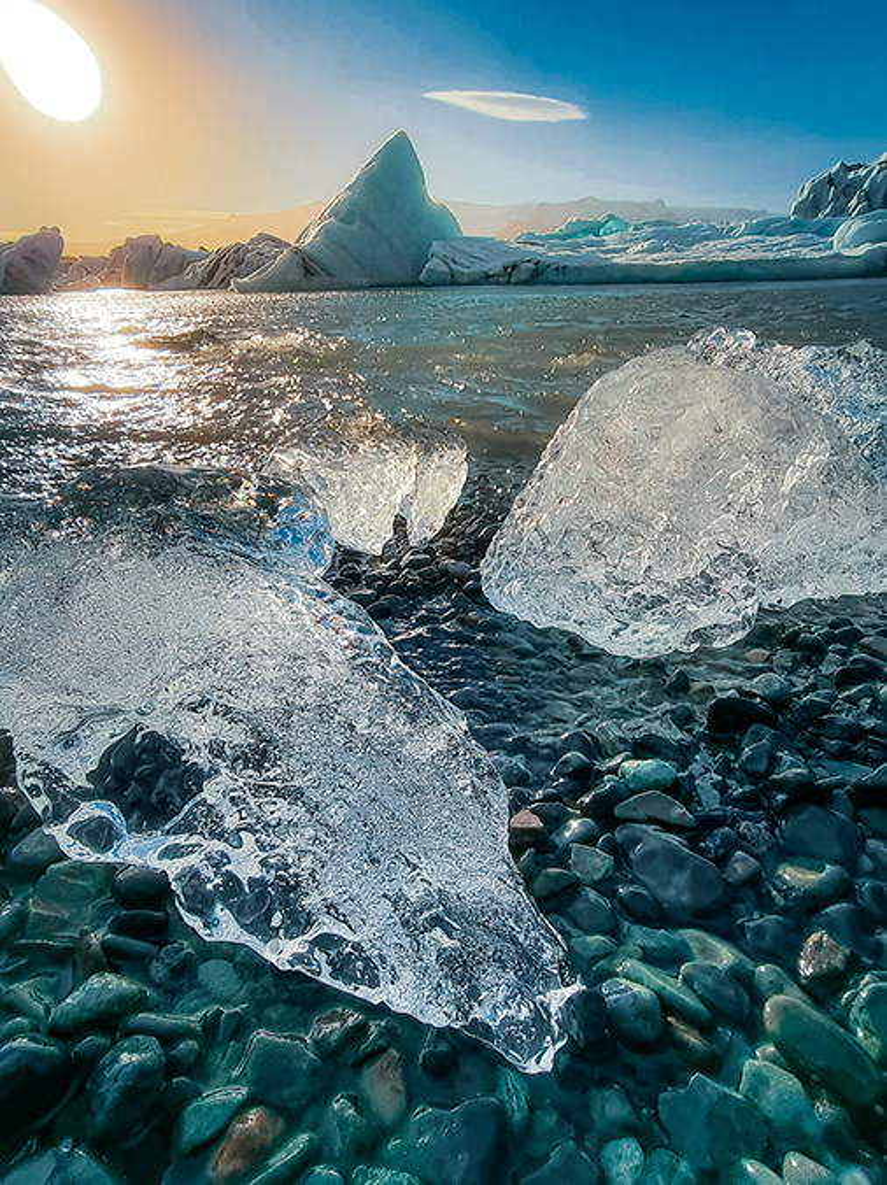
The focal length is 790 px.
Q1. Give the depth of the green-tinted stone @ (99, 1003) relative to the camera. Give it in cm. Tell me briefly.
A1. The camera is 45.9 cm from the green-tinted stone @ (99, 1003).

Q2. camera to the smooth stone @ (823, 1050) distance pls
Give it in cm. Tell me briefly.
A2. It's roughly 43.7 cm from the lens.

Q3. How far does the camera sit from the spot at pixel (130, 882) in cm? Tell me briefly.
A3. 53.7 cm, roughly.

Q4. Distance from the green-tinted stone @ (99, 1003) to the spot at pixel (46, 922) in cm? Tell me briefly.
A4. It comes to 8.7 cm.

